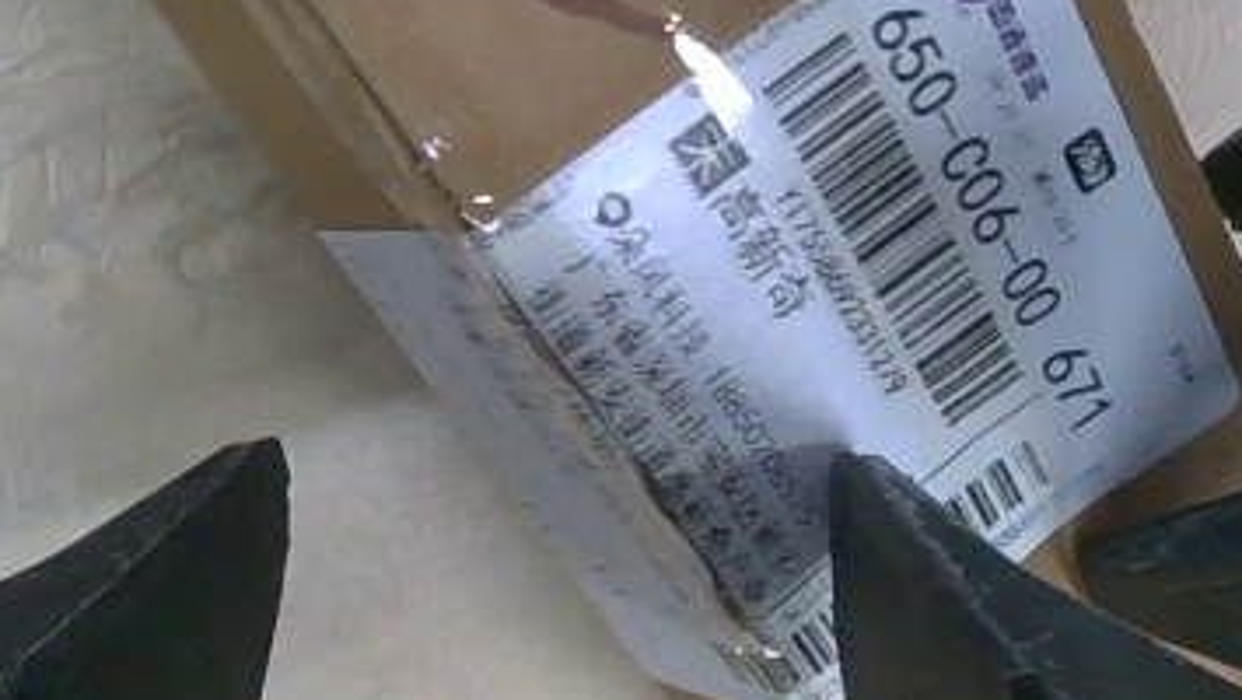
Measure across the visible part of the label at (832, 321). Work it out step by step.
True size ~ 6.4 cm
Edges: (641, 464), (1117, 108)
Size in the image = sqrt((1117 - 641)**2 + (464 - 108)**2) = 594 px
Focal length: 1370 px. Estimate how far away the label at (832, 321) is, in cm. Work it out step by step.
Distance = focal length * true size / size in the image = 1370 * 6.4 / 594 = 14.8 cm
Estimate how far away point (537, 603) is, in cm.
21.7
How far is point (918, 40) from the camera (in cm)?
13.7
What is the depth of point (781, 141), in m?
0.135
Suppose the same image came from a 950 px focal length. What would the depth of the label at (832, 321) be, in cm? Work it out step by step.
Distance = focal length * true size / size in the image = 950 * 6.4 / 594 = 10.2 cm
